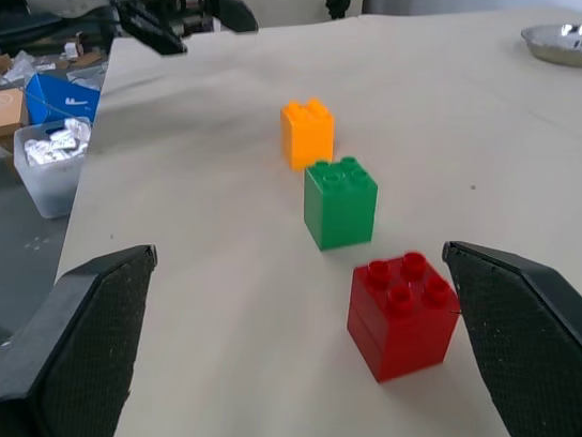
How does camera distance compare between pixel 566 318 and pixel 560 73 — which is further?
pixel 560 73

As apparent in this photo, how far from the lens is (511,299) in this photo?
0.255ft

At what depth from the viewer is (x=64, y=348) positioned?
0.06 meters

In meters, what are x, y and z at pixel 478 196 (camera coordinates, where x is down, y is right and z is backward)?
(-0.015, 0.124, -0.281)

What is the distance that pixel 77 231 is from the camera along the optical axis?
0.841ft

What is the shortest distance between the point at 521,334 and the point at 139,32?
0.38 metres

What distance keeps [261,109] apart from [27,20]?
0.689 feet

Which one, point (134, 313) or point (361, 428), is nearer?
point (134, 313)

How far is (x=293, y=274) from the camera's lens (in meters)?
0.23

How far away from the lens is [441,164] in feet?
1.04

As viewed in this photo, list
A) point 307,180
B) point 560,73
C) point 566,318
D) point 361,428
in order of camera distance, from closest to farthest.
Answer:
point 566,318 → point 361,428 → point 307,180 → point 560,73

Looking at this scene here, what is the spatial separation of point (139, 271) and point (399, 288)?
4.07 inches

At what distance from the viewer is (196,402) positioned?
0.17 m

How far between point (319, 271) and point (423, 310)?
79 mm

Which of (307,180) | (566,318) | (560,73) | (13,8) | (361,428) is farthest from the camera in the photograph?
(560,73)

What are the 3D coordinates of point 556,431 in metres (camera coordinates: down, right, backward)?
(0.033, 0.042, -0.066)

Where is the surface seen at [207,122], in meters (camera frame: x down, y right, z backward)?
(-0.088, -0.077, -0.385)

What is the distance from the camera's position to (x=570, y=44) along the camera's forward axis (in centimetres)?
55.5

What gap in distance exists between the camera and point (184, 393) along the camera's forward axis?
0.17m

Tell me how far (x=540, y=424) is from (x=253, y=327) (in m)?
0.14

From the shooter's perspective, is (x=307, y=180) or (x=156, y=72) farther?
(x=156, y=72)

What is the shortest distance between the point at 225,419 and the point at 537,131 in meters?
0.35

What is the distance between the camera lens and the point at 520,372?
0.07 metres
